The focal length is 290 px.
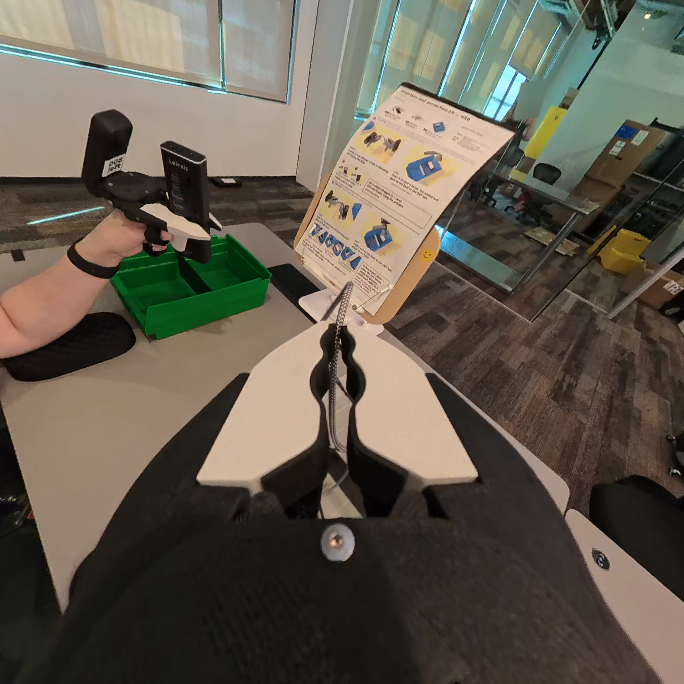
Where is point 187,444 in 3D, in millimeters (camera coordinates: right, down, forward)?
(-39, 26, 72)

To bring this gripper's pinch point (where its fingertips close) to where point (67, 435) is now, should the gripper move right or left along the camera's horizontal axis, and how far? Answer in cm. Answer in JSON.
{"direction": "left", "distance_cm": 43.2}

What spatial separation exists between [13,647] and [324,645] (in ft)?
2.164

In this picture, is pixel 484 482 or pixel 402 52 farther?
pixel 402 52

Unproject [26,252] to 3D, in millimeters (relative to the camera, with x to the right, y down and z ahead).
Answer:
(-763, -216, 694)

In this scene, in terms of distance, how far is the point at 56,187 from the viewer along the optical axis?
2.183 m

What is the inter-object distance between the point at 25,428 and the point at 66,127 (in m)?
2.783

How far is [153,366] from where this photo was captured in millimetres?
571

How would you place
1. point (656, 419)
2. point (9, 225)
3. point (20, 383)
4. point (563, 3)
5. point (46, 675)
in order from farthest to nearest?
point (563, 3) → point (656, 419) → point (9, 225) → point (20, 383) → point (46, 675)

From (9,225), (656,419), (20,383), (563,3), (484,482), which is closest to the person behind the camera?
(484,482)

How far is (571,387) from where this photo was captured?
6.827 feet

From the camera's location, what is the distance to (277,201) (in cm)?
309.0

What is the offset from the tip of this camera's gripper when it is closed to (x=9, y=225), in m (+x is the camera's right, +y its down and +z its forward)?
(-2.047, -0.713, 1.624)

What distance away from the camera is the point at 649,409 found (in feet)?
6.979

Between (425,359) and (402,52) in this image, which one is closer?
(425,359)

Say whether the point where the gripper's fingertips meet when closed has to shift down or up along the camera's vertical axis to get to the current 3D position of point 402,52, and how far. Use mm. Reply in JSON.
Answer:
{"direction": "up", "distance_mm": 3676}

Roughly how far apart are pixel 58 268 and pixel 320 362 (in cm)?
59.4

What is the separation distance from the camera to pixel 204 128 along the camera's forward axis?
266.0 cm

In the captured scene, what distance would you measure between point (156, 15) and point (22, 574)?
3.294 metres

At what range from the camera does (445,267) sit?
3.000 metres

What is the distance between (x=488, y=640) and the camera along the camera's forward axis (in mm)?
40

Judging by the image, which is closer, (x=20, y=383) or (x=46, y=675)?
(x=46, y=675)

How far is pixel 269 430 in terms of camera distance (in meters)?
0.076

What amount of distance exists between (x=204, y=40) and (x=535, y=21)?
19.282ft

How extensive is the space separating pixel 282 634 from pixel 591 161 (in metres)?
6.847

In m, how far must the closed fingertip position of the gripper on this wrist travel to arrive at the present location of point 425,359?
1.839

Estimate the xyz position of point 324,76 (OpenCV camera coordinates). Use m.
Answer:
(-0.181, -2.670, 2.882)
